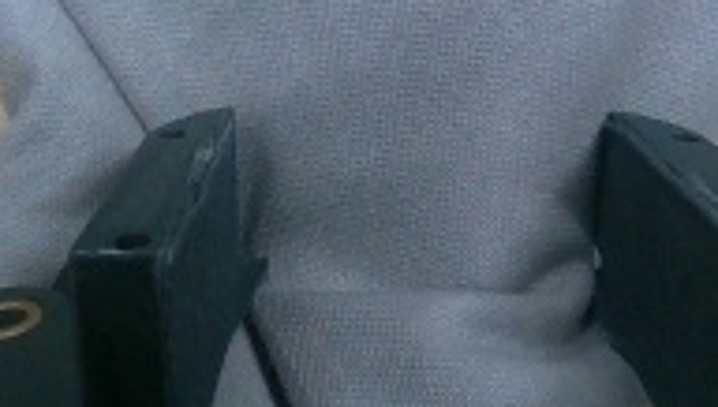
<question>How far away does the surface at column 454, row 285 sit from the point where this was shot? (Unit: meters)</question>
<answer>0.095</answer>
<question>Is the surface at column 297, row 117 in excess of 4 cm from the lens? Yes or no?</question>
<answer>Yes.</answer>
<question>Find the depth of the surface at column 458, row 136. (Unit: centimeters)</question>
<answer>9.5</answer>
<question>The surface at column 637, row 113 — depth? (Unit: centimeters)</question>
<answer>10.0</answer>
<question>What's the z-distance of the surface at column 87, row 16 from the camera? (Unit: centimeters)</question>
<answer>9.5</answer>
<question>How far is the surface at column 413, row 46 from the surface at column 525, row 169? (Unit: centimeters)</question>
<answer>2.0</answer>
